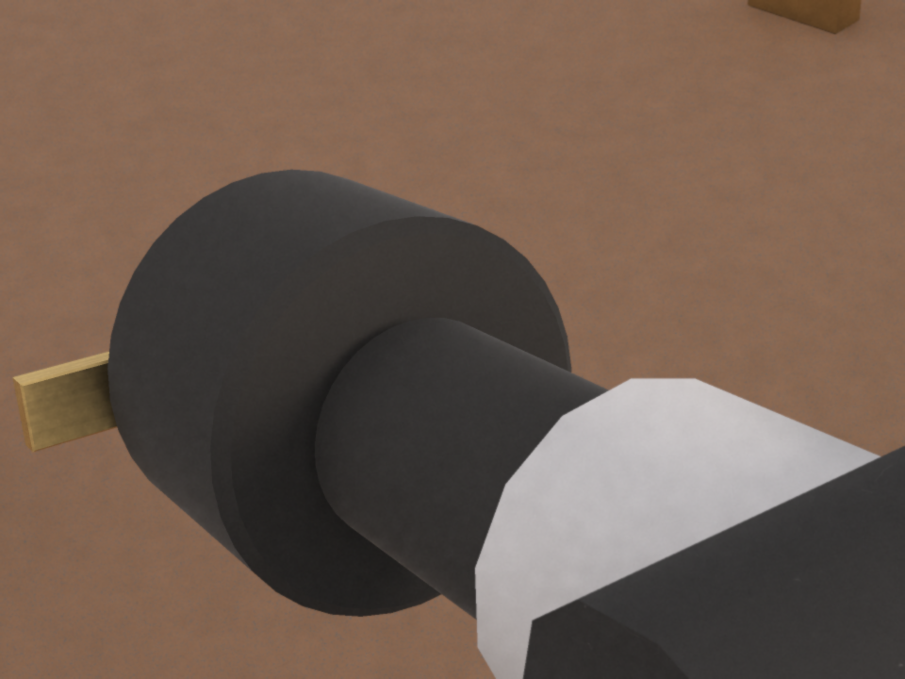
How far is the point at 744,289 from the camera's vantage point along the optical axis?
233.5cm

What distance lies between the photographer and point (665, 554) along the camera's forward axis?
0.678ft

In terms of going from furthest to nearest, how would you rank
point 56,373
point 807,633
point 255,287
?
point 56,373 → point 255,287 → point 807,633

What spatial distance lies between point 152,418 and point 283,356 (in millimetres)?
41

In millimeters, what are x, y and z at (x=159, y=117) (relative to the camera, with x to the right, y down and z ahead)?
(-555, -421, 2912)

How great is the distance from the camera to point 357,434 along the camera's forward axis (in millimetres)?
281

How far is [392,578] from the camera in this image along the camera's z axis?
31.6 centimetres

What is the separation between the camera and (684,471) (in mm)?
215

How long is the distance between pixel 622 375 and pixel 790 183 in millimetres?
589

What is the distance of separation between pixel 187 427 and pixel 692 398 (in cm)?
10.8

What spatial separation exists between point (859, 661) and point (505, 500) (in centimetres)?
8.1

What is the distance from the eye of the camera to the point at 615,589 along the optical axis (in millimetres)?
180

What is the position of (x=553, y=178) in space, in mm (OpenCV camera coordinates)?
(174, -276, 2634)

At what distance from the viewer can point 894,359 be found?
7.138ft

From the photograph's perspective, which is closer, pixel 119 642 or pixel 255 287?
pixel 255 287

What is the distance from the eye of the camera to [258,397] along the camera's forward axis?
288 mm

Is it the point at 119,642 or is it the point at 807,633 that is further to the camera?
the point at 119,642

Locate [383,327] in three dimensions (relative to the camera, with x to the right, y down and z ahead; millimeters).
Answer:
(-14, -2, 299)

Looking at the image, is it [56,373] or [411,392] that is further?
[56,373]

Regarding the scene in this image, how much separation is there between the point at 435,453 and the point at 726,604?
0.328 ft

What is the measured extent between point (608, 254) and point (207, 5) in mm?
1303

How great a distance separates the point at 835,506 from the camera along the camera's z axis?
0.18 metres

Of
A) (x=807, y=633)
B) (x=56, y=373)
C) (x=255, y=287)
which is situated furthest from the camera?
(x=56, y=373)
